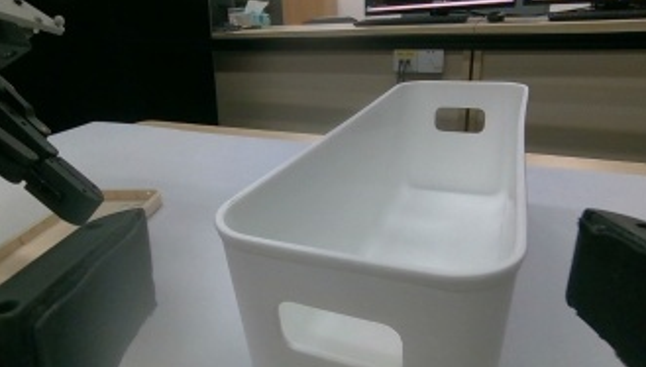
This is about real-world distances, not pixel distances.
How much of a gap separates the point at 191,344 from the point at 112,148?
1.381 ft

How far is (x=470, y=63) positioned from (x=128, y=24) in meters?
1.195

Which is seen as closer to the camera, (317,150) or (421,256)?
(317,150)

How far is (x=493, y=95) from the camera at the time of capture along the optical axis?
1.116 feet

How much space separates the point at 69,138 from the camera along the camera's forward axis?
0.618m

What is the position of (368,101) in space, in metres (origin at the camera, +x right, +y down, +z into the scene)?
(0.170, -0.311, 1.619)

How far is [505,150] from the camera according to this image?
34.7cm

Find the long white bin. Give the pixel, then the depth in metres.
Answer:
(385, 283), 0.118 metres

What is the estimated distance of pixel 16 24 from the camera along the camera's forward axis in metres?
0.245

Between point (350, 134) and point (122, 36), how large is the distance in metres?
1.544

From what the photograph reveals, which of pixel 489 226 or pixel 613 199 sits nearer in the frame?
pixel 489 226

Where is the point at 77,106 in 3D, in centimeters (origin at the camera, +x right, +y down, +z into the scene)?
(-90.3, -28.2, 156.1)

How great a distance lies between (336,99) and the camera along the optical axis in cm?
167.1

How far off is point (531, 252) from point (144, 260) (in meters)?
0.278

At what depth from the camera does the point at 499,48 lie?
1.067 meters

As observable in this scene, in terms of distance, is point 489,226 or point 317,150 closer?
point 317,150

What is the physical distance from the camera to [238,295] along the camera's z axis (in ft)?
0.491

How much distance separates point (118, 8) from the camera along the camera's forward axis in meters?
1.487
